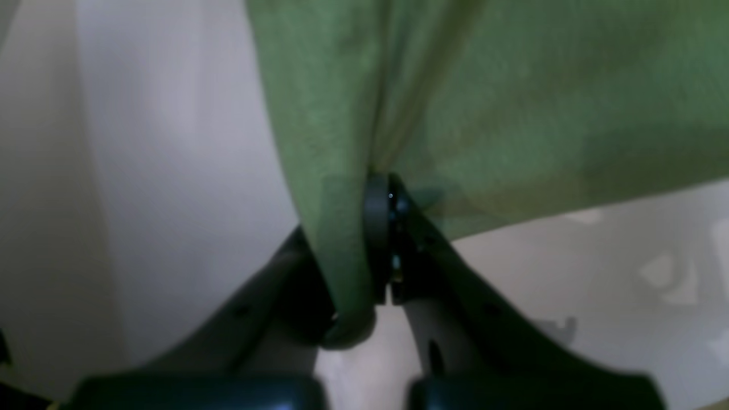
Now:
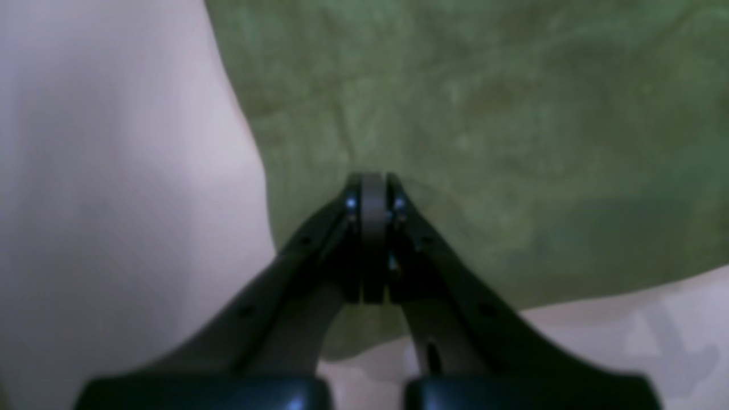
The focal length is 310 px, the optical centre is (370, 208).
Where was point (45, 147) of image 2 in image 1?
[180, 152]
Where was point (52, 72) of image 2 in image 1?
[181, 87]
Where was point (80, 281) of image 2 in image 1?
[220, 261]
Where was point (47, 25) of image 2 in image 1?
[172, 45]
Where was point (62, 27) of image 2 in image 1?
[187, 46]
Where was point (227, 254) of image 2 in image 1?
hidden
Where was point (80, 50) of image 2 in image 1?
[205, 66]
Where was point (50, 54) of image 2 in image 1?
[178, 71]
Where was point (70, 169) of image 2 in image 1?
[205, 170]
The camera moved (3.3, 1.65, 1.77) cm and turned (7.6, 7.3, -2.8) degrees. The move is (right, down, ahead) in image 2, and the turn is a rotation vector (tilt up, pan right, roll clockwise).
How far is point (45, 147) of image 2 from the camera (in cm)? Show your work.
In image 1: (180, 152)
Lens distortion: too large to triangulate
Depth by eye ≈ 16.4 cm
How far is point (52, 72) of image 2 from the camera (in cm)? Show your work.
In image 1: (181, 87)
Lens distortion: too large to triangulate
Depth by eye ≈ 15.5 cm
